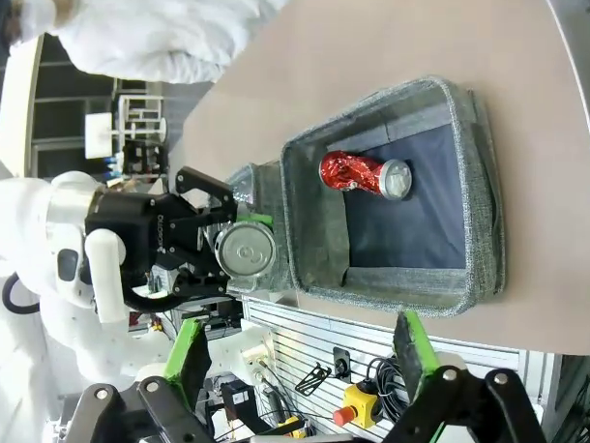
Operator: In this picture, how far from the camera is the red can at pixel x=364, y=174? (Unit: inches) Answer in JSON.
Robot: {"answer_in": 16.5}
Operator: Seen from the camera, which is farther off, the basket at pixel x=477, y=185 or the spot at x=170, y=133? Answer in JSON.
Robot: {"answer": "spot at x=170, y=133"}
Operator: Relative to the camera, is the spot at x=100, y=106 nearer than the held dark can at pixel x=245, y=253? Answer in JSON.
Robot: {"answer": false}
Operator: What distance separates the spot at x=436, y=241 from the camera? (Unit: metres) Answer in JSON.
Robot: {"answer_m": 0.383}
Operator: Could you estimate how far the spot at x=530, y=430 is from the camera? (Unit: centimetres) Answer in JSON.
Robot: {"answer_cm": 6.4}
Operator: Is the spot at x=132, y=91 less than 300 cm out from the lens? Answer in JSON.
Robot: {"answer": false}
